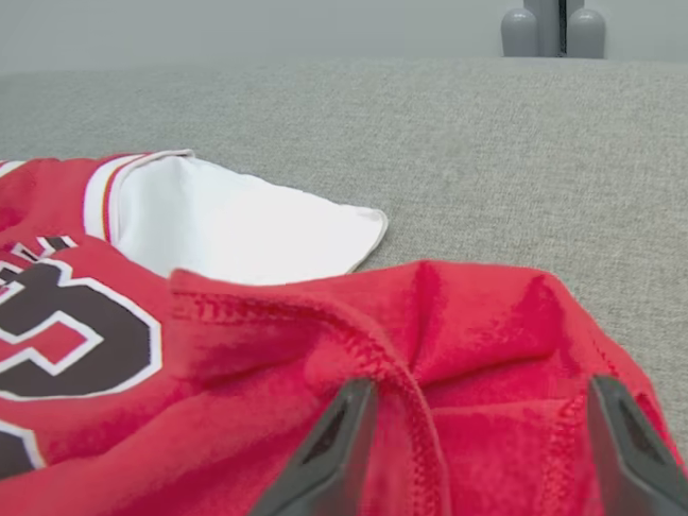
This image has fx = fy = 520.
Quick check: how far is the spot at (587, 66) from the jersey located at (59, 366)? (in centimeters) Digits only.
25.3
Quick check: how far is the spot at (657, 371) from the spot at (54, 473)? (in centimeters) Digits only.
15.5
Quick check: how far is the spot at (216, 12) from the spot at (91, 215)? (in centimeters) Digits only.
59.8
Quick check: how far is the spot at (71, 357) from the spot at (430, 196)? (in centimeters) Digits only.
13.1
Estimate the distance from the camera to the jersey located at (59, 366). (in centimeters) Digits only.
15.4
